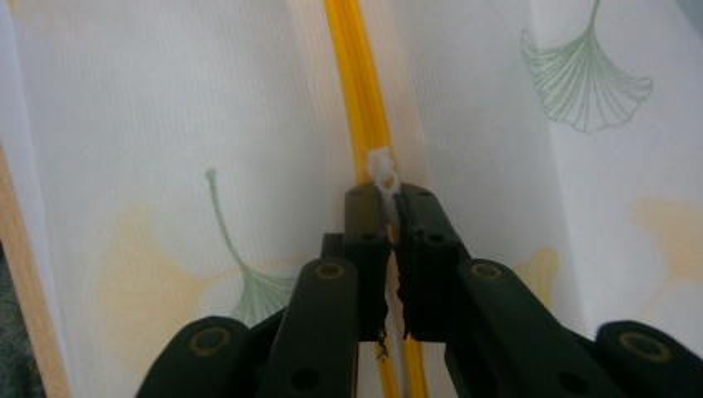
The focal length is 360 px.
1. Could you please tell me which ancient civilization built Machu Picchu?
Machu Picchu was built by the Inca civilization.
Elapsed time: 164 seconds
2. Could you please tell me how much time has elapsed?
The elapsed time is 164 seconds.
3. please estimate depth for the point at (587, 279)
13.7 cm
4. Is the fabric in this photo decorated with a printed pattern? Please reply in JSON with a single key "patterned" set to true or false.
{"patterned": true}
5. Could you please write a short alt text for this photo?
A black robotic gripper works at a yellow zipper on white fabric printed with leaves.
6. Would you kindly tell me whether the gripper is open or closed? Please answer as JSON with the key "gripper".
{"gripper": "closed"}
